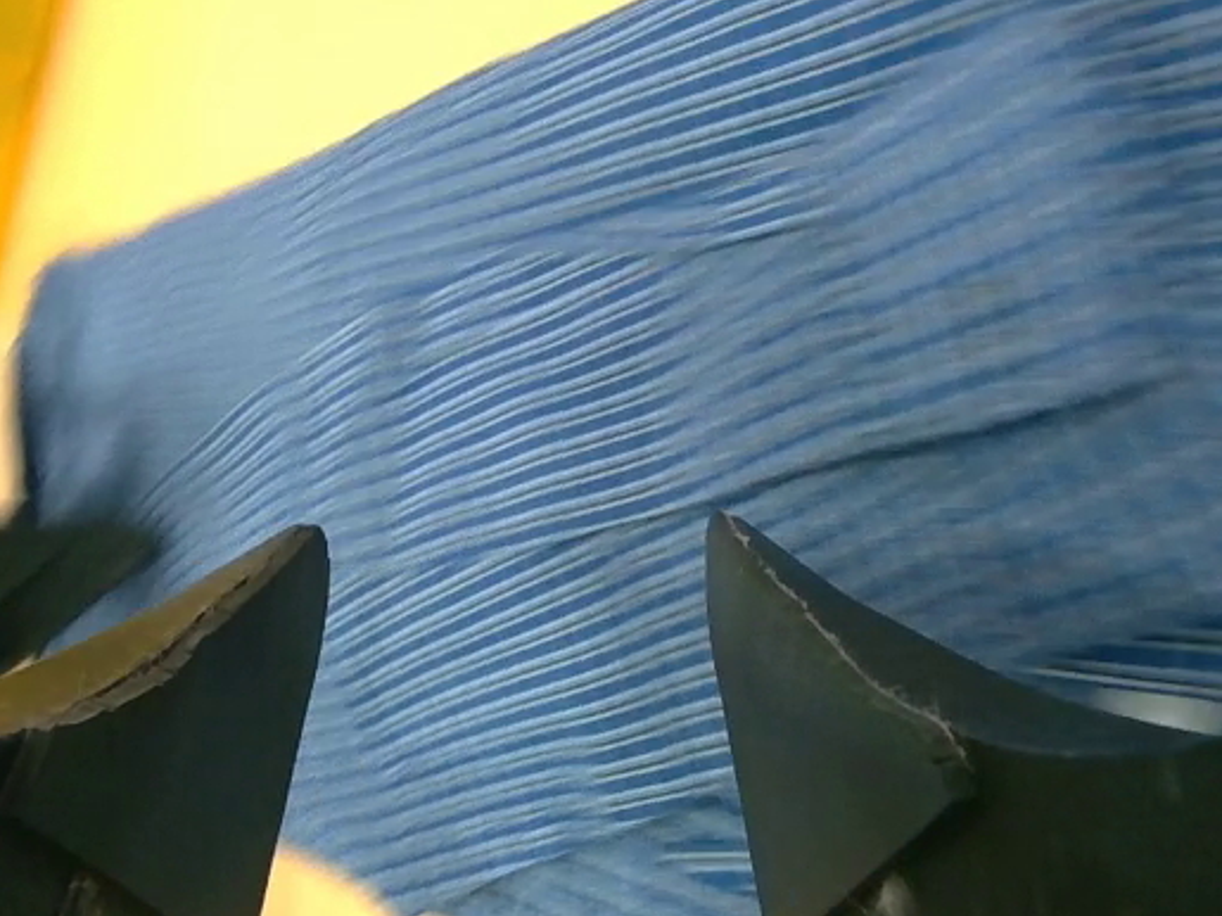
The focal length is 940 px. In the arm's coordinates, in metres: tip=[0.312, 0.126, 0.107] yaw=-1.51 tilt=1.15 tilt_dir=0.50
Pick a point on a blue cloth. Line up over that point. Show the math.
Blue cloth: at (883, 245)
Going straight down, the gripper lands at: (748, 530)
Gap right in the image: about 0.032 m
Gap up in the image: about 0.055 m
Image right, in the arm's axes = (cos(yaw), sin(yaw)) = (cos(-1.51), sin(-1.51)) = (0.061, -0.998)
Image up, in the arm's axes = (-sin(yaw), cos(yaw)) = (0.998, 0.061)
Move = gap right * image right + gap up * image up = 0.032 * (0.061, -0.998) + 0.055 * (0.998, 0.061) = (0.057, -0.029) m
New position = tip + move = (0.312, 0.126) + (0.057, -0.029) = (0.369, 0.097) m
Distance to move = sqrt(0.057^2 + (-0.029)^2) = 0.064 m
Lined up already (within 0.02 m)? 0.064 >= 0.02, so no
